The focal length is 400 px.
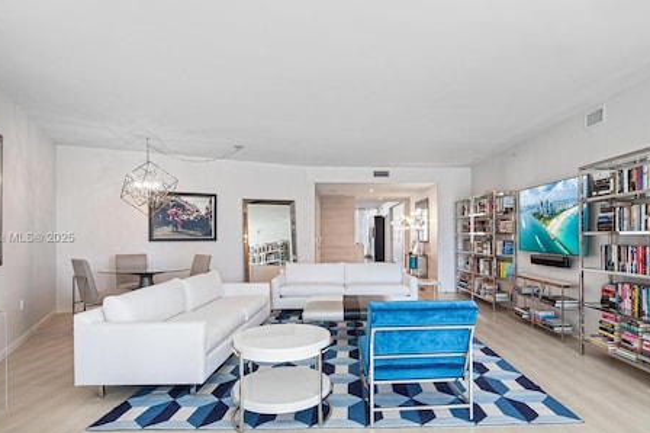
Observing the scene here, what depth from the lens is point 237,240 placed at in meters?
7.63

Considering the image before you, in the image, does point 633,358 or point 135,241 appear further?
point 135,241

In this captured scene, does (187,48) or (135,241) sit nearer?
(187,48)

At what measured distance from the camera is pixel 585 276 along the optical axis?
4.22m

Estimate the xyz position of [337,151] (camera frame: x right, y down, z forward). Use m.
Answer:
(0.23, -1.06, 6.76)

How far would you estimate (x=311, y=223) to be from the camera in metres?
8.11

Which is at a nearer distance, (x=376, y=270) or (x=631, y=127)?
(x=631, y=127)

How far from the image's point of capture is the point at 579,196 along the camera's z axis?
394 cm

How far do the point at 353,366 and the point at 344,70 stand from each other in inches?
104

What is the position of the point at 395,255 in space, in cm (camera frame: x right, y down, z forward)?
(272, 149, 1498)

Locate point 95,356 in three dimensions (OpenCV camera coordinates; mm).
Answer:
(-1654, 1022, 2966)

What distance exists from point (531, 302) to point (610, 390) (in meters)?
2.42

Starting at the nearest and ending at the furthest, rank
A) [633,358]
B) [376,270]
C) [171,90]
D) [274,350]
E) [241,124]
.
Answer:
[274,350] → [633,358] → [171,90] → [241,124] → [376,270]

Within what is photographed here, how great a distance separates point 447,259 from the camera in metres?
8.08

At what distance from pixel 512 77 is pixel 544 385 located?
2.66 meters

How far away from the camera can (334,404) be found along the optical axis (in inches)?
112

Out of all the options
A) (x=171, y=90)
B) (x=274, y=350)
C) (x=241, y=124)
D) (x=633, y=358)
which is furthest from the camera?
(x=241, y=124)

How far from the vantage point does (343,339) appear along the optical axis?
455cm

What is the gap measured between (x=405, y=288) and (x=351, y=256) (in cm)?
573

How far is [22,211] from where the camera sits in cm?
485

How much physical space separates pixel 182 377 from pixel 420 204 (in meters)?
8.49

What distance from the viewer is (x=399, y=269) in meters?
6.30

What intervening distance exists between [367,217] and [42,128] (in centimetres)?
1295
